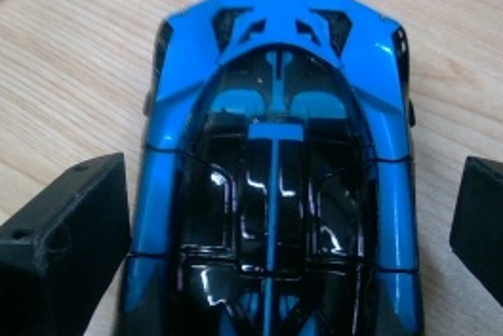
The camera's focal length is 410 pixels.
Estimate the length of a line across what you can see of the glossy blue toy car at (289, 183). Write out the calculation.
True size ≈ 5.4 cm
Opposite edges: (141, 183), (412, 183)
Size in pixels = 412 - 141 = 271 px
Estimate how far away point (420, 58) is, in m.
0.132
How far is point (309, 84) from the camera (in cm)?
8.7
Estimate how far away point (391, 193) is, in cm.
8.0
